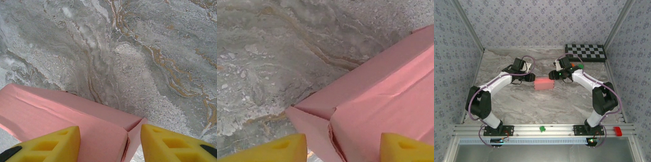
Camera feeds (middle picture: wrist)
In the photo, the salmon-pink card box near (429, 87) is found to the right of the gripper.
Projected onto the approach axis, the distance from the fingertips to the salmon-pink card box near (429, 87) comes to 0.032m.
